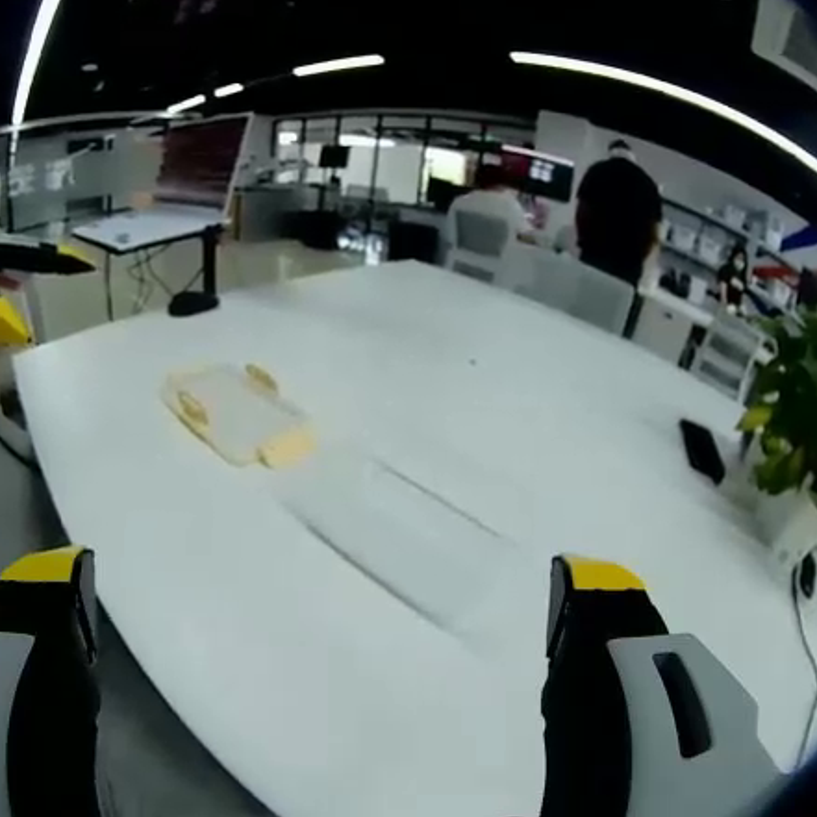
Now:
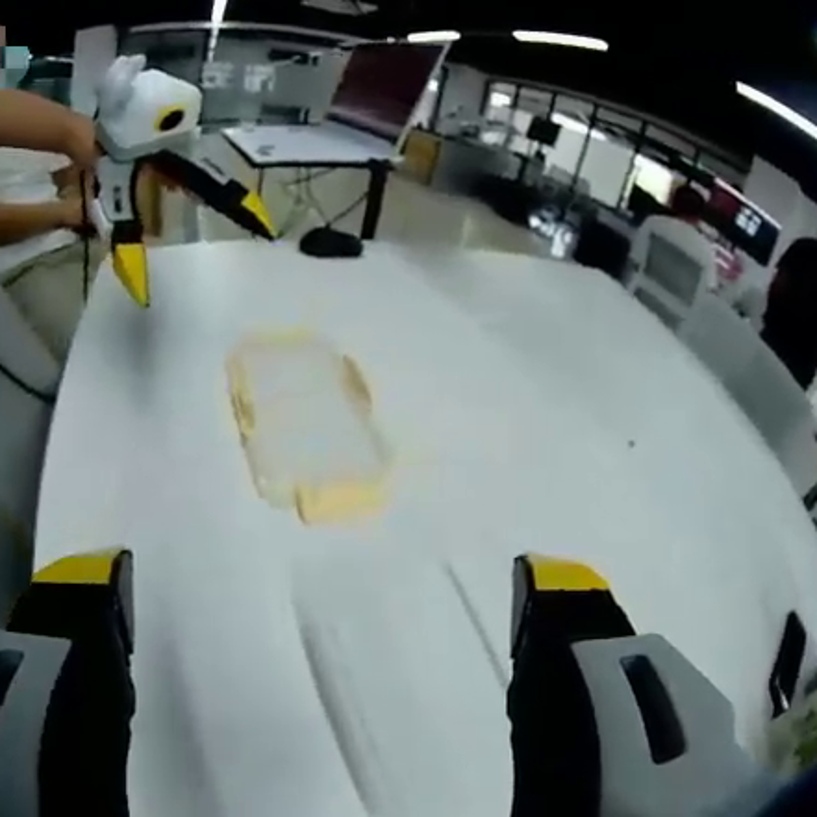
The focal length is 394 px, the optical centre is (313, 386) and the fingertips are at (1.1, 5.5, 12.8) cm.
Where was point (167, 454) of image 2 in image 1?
[148, 464]
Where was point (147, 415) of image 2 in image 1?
[121, 444]
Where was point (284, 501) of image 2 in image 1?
[249, 460]
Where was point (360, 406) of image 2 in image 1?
[268, 394]
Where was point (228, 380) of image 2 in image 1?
[168, 405]
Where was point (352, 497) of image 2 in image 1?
[296, 444]
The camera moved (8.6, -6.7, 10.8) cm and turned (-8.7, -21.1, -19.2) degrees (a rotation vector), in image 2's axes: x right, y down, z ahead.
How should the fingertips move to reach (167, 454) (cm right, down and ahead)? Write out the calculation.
Match in image 1: (148, 464)
Lens distortion: small
Without the rotation = (148, 464) rotated by (8.7, 21.1, 19.2) degrees = (295, 370)
Shift in x = 295 − 167 = 128 px
Pixels from centre = 295 − 313 = -18 px
Depth = (focal length × move right − pixels from centre × move ahead) / shift = (394 × 8.6 − (-18) × 10.8) / 128 = (3388.4 − (-194.4)) / 128 = 3582.8 / 128 = 28.0 cm
Right of the camera ≈ -11.1 cm
Down from the camera ≈ 5.2 cm
Offset = (right, down, depth) − fingertips = (-11.1, 5.2, 28.0) − (1.1, 5.5, 12.8) = (-12.2, -0.3, 15.2) cm
Is that point where the fingertips would close? no
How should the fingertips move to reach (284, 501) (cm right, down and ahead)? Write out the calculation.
Match in image 1: (249, 460)
Lens distortion: small
Without the rotation = (249, 460) rotated by (8.7, 21.1, 19.2) degrees = (383, 399)
Shift in y = 399 − 501 = -102 px
Pixels from centre = 399 − 386 = 13 px
Depth = (focal length × move down − pixels from centre × move ahead) / shift = (394 × (-6.7) − 13 × 10.8) / (-102) = (-2639.8 − 140.4) / (-102) = -2780.2 / (-102) = 27.3 cm
Right of the camera ≈ -2.1 cm
Down from the camera ≈ 8.2 cm
Offset = (right, down, depth) − fingertips = (-2.1, 8.2, 27.3) − (1.1, 5.5, 12.8) = (-3.2, 2.7, 14.5) cm
Is that point where the fingertips would close? no
